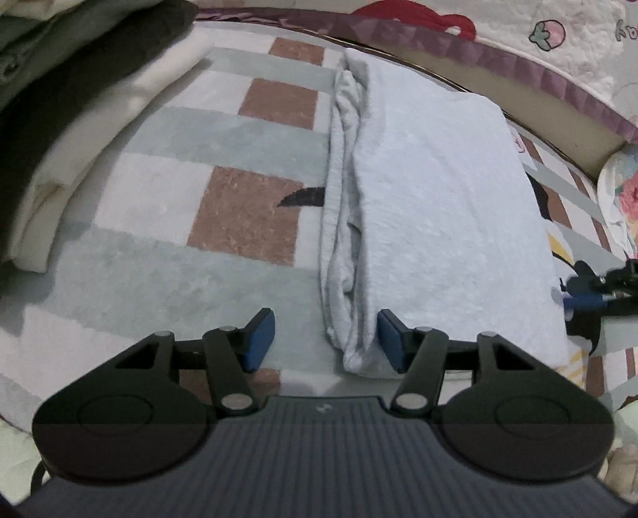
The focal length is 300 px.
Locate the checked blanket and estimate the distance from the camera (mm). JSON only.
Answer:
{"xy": [223, 140], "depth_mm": 221}

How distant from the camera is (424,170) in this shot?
0.230 metres

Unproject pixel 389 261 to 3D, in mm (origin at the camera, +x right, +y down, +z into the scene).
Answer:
(40, 6, 174)

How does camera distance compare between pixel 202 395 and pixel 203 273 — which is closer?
pixel 202 395

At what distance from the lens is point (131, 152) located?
0.191 meters

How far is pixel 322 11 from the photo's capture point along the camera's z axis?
1.106 ft

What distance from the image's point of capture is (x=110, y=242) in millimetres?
159

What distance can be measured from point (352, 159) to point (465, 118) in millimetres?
194

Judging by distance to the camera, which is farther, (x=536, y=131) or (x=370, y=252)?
(x=536, y=131)

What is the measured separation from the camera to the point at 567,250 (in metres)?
0.310

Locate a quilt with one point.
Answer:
[590,48]

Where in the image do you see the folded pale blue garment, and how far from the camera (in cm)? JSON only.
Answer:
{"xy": [447, 207], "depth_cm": 22.0}

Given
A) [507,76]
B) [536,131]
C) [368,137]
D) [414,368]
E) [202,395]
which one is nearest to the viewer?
[414,368]

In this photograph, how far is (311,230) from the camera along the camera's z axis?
20.4cm

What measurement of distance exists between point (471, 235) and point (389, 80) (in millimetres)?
189

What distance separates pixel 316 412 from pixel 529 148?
0.555 metres

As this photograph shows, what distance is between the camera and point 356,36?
370 millimetres

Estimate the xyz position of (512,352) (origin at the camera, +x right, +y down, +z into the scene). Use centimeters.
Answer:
(6.5, 3.5, 8.3)

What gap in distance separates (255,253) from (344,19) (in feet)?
1.280

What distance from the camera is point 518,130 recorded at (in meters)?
0.432
